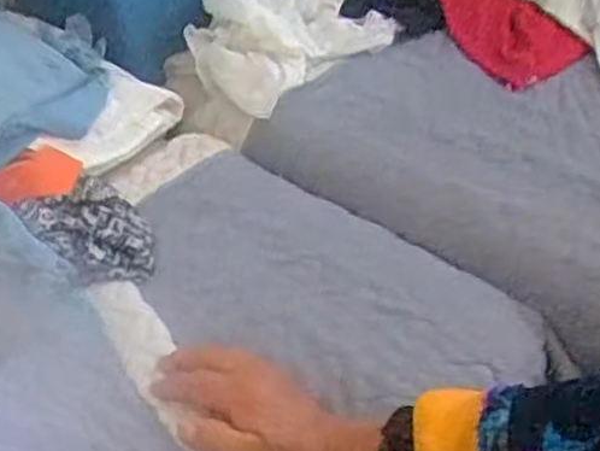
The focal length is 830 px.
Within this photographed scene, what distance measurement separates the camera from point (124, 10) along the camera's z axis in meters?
0.858

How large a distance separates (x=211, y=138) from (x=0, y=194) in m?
0.209

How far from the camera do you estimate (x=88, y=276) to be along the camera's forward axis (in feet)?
2.032

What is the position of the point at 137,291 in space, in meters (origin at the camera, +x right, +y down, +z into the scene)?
(-0.124, 0.050, 0.625)

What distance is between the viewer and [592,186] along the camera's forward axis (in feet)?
2.213

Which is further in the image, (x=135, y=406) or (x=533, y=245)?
(x=533, y=245)

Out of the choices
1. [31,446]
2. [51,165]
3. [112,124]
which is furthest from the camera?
[112,124]

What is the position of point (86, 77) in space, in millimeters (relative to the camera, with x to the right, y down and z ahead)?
(-202, -140, 782)

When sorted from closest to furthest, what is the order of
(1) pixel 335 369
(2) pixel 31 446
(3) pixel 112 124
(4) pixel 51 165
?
(2) pixel 31 446 → (1) pixel 335 369 → (4) pixel 51 165 → (3) pixel 112 124

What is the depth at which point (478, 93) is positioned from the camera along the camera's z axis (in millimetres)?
776

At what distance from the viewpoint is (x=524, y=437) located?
1.367 feet

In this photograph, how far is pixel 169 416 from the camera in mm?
532

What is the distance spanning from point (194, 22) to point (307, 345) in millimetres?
389

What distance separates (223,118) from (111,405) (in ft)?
1.136

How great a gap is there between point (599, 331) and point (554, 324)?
1.18 inches

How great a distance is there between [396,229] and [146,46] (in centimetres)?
36.7

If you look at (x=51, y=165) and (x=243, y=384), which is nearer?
(x=243, y=384)

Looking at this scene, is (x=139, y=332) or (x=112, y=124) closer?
(x=139, y=332)

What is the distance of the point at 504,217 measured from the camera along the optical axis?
0.678m

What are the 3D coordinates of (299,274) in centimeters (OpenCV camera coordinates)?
(-0.1, 3.8, 64.8)

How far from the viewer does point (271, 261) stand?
2.165 ft

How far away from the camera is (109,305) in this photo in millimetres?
611

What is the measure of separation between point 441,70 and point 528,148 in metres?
0.122
